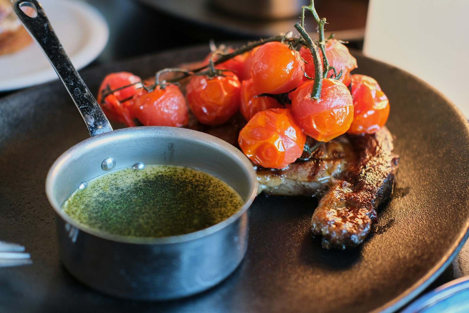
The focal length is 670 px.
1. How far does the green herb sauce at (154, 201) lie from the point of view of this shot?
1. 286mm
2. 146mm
1.
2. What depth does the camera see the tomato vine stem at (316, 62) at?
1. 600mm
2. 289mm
2.
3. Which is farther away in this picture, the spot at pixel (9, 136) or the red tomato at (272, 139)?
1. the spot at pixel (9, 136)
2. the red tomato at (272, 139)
1.
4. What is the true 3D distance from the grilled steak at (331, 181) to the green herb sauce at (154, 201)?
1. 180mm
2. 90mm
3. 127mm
2.
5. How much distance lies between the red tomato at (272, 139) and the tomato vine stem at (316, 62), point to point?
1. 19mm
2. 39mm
2.
